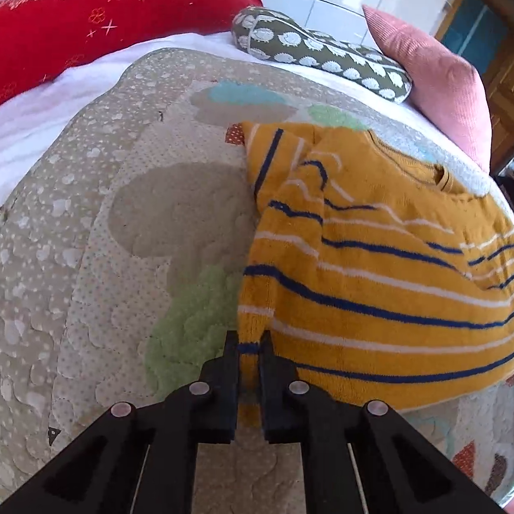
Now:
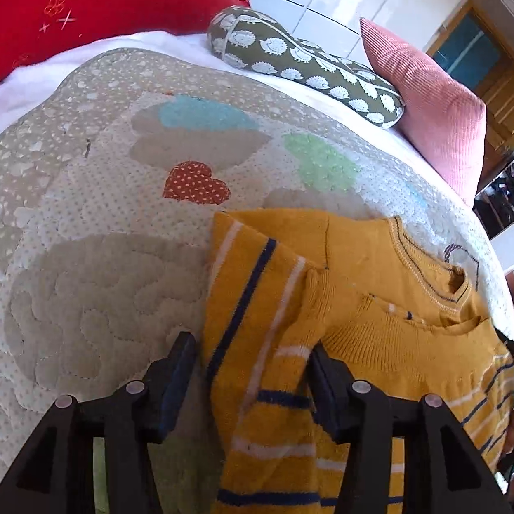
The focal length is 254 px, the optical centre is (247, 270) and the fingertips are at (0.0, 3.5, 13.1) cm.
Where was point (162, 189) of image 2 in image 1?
[224, 138]
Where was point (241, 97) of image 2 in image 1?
[270, 81]
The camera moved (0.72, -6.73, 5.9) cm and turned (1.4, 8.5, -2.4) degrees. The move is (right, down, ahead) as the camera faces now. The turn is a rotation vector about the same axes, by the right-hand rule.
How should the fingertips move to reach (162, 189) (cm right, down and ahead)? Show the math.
In image 1: (224, 138)
Lens distortion: too large to triangulate
Depth ~ 15.6 cm
Right of the camera ~ -5.6 cm
Down from the camera ~ -5.4 cm
Offset = (right, down, depth) - fingertips = (-5.6, -5.4, 15.6) - (0.0, 3.5, 13.1) = (-5.6, -8.9, 2.5) cm
Between the fingers? no
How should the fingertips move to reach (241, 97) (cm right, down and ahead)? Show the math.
In image 1: (270, 81)
Lens distortion: too large to triangulate
Depth ~ 24.1 cm
Right of the camera ~ -0.6 cm
Down from the camera ~ -19.9 cm
Offset = (right, down, depth) - fingertips = (-0.6, -19.9, 24.1) - (0.0, 3.5, 13.1) = (-0.6, -23.4, 11.0) cm
Between the fingers? no
